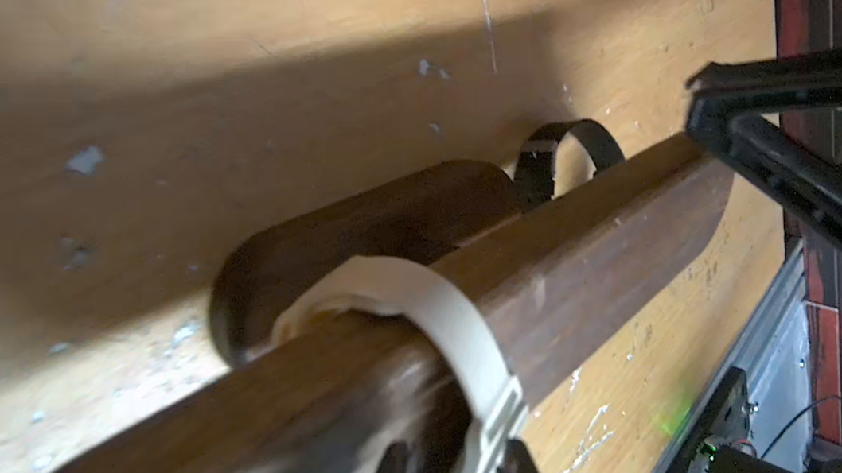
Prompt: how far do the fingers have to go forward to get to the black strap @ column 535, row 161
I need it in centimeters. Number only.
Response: 16.2

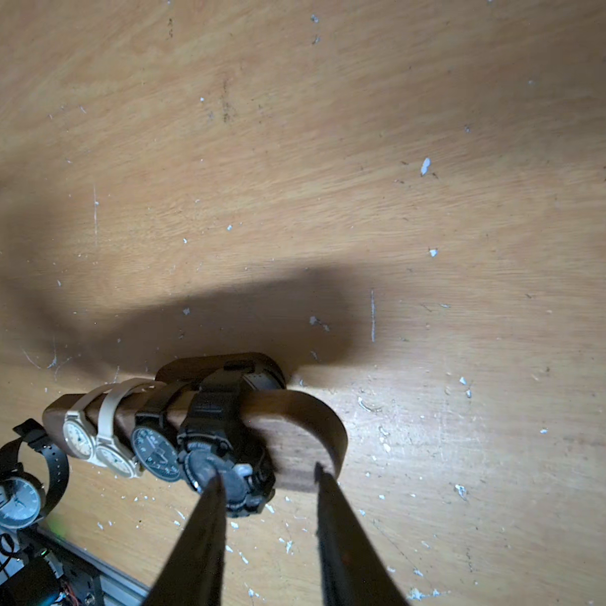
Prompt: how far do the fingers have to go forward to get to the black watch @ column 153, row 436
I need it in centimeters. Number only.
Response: 8.4

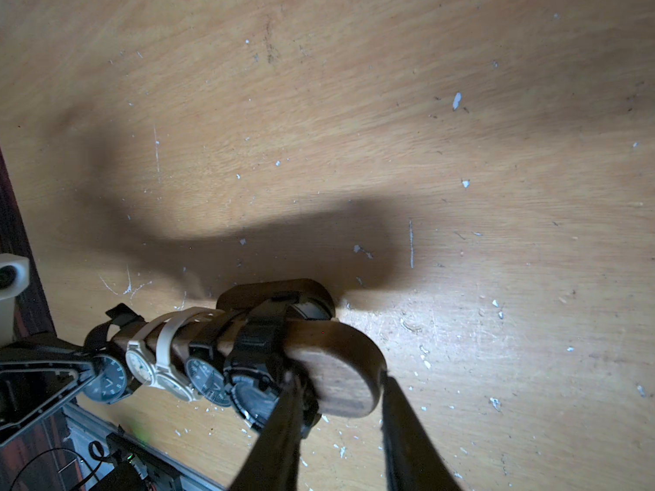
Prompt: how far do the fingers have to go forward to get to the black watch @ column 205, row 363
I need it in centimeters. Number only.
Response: 5.9

